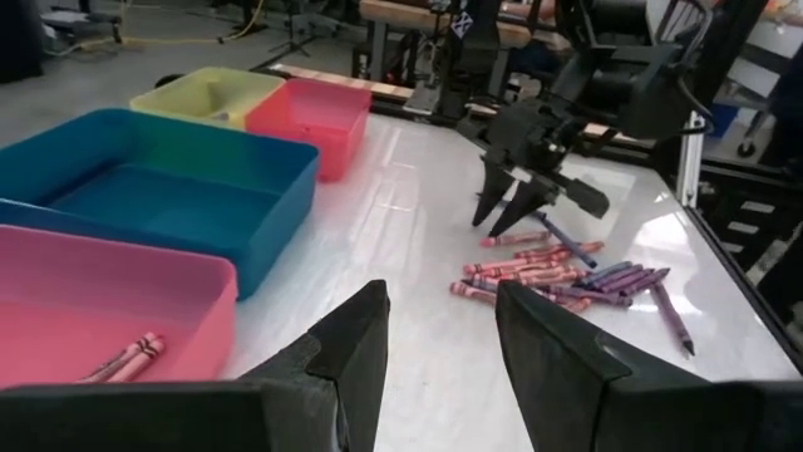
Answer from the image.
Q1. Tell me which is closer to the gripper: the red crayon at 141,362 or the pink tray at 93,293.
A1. The red crayon

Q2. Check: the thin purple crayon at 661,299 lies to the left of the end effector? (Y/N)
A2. N

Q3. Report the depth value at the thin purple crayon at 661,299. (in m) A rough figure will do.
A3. 0.41 meters

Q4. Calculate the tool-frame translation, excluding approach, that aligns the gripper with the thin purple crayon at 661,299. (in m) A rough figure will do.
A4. Right 0.25 meters / down 0.15 meters

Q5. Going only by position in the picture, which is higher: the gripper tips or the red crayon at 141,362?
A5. The gripper tips

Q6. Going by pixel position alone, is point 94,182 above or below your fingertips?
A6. Above

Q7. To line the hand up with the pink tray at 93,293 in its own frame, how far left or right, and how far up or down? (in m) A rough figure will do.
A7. Left 0.25 meters / down 0.10 meters

